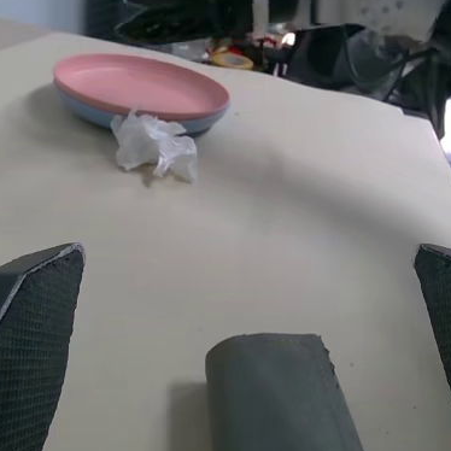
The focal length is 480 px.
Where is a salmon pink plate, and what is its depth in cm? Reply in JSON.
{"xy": [165, 98], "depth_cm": 55.9}
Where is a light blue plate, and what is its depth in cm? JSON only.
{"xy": [91, 113], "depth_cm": 45.3}
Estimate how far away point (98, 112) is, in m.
0.45
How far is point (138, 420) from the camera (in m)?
0.21
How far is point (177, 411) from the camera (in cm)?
21.7
